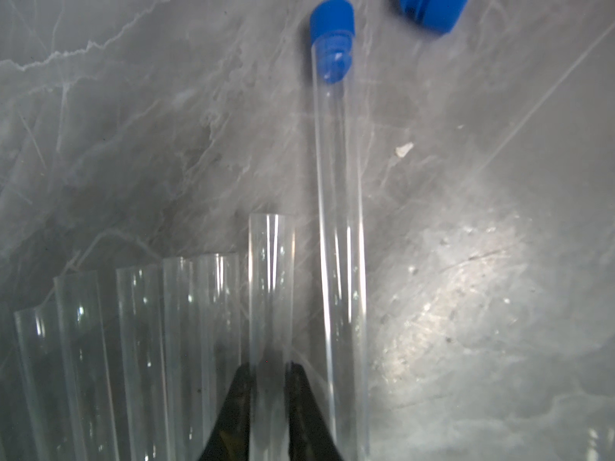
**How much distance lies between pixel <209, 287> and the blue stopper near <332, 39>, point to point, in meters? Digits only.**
0.10

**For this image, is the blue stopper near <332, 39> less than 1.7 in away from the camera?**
Nope

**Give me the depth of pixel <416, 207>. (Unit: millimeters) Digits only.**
99

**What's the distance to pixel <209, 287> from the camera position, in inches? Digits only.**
4

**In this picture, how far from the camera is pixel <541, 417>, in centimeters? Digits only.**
10

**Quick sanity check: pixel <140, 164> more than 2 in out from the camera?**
Yep

